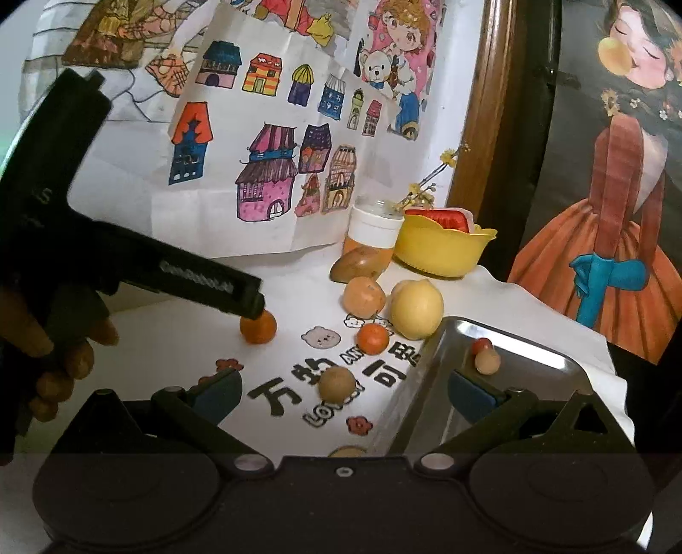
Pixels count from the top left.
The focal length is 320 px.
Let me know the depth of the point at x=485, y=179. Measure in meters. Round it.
0.61 meters

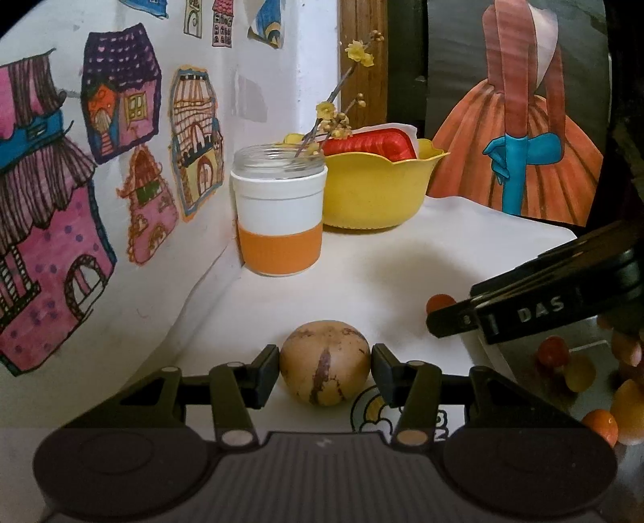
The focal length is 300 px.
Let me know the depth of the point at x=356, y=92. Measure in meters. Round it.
0.41 meters

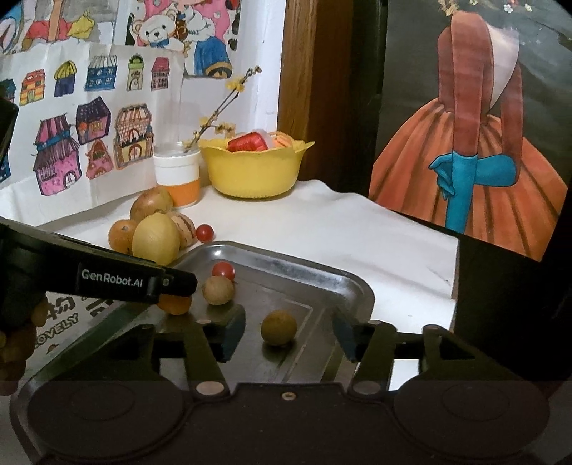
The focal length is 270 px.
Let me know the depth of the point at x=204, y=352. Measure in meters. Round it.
0.07 meters

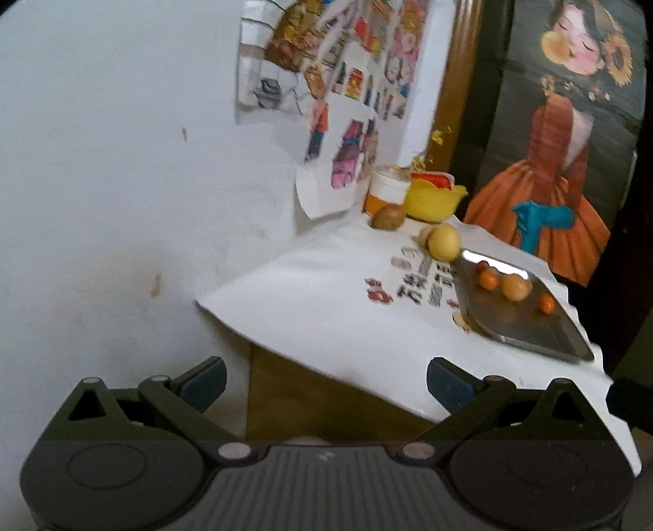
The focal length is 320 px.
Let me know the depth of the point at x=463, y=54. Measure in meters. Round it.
0.68 meters

